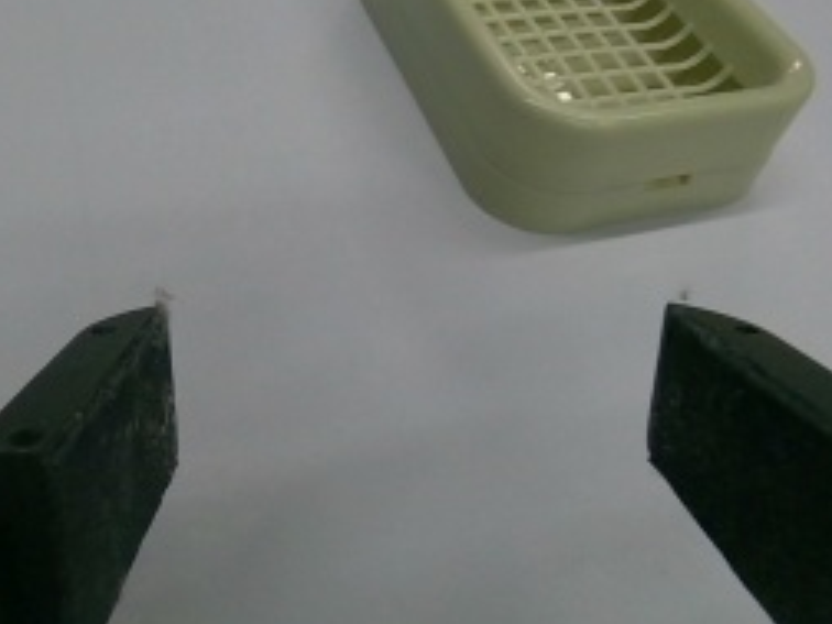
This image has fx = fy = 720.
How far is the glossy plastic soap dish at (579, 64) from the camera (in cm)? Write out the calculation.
Physical size ≈ 10.3 cm
Opposite edges: (401, 74), (813, 74)
Size in the image = 813 - 401 = 412 px
Distance = focal length * physical size / size in the image = 720 * 10.3 / 412 = 18.0 cm
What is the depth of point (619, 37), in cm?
20.5
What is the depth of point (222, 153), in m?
0.183
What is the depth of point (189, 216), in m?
0.170
